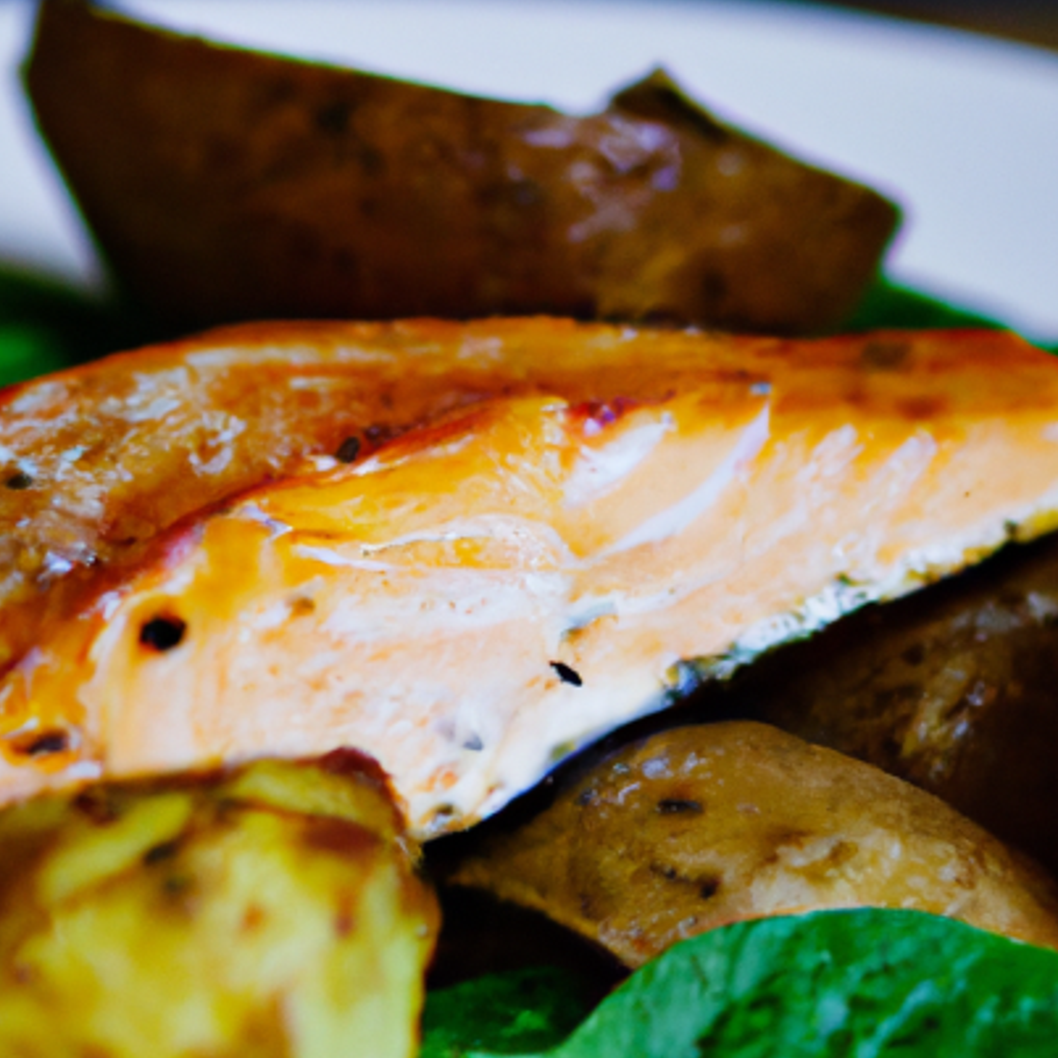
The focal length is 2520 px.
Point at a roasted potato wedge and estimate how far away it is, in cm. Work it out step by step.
Position in the image: (430, 190)
Edge pixels: (43, 135), (880, 253)
Size in pixels = √((880 - 43)² + (253 - 135)²) = 845 px
Physical size ≈ 8.3 cm
Distance from the camera = focal length × physical size / size in pixels = 2520 × 8.3 / 845 = 24.8 cm
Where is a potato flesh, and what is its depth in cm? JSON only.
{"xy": [119, 1017], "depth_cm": 15.6}
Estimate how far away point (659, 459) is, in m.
0.204
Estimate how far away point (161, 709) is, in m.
0.178
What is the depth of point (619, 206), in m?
0.243
